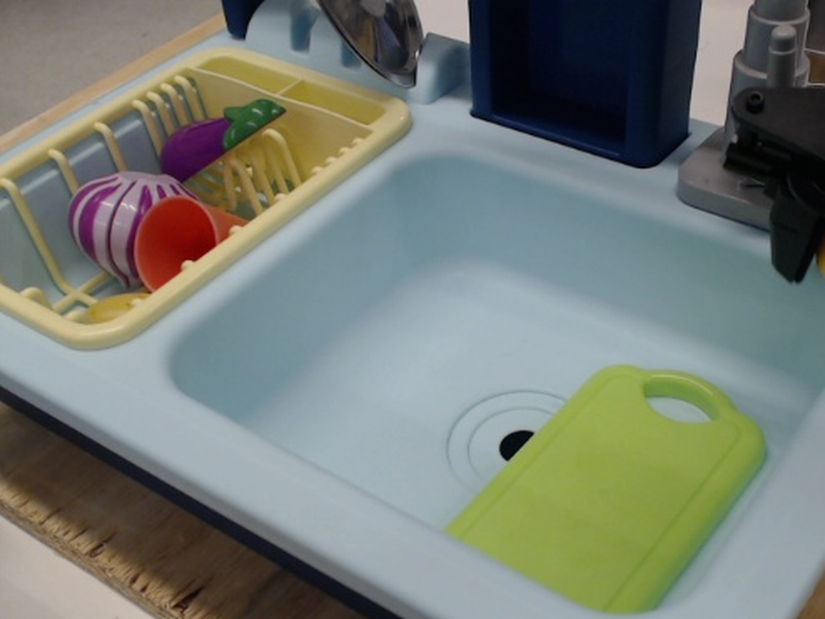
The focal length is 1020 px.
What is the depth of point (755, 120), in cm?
29.9
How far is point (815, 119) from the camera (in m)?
0.299
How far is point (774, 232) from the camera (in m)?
0.328
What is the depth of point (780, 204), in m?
0.313
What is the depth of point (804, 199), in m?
0.307
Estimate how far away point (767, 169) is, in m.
0.316
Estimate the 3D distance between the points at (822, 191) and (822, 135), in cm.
1.9
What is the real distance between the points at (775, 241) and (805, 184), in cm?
2.8
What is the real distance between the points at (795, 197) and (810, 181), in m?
0.007
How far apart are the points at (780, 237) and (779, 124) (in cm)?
4.2
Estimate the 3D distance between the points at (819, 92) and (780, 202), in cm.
3.4
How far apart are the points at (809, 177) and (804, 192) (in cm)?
0.5
